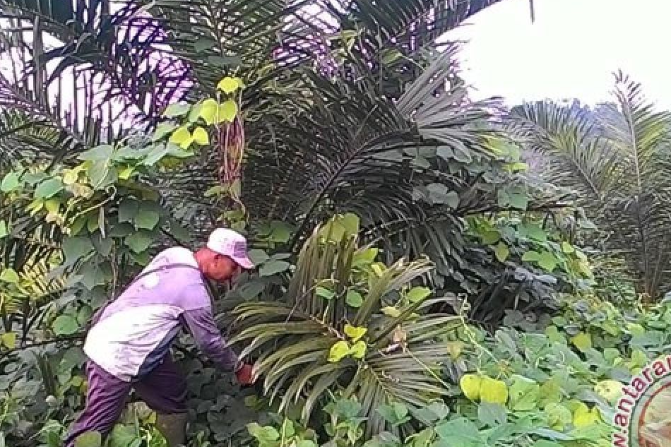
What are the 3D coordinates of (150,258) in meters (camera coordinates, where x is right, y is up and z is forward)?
(-0.65, -0.13, 2.53)

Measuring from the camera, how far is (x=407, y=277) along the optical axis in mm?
2287

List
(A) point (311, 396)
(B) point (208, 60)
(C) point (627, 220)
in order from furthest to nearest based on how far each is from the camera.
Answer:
1. (C) point (627, 220)
2. (B) point (208, 60)
3. (A) point (311, 396)

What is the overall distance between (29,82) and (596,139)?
12.3 feet

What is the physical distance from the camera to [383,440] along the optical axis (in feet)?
6.15

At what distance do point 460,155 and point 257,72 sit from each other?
813 mm

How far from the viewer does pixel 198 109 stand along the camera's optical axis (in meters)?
2.27

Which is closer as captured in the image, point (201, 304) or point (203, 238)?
point (201, 304)

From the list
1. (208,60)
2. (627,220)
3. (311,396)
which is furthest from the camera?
(627,220)

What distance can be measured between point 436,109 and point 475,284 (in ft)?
3.45

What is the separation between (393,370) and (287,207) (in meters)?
0.99

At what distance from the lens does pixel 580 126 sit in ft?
16.7

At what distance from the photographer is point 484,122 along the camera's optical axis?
2873 millimetres

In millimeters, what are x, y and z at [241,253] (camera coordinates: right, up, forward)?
(-306, -99, 2327)

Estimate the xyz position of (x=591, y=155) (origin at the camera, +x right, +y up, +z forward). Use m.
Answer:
(1.81, 0.48, 4.97)

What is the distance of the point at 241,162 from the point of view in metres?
2.69

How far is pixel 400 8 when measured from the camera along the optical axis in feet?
8.90

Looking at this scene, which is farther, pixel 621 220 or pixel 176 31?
pixel 621 220

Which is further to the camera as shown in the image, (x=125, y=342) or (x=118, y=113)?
(x=118, y=113)

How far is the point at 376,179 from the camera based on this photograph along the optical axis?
9.43 feet

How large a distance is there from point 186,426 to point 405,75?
1621 millimetres

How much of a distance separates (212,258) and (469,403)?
936 mm

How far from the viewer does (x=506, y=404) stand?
5.69 feet
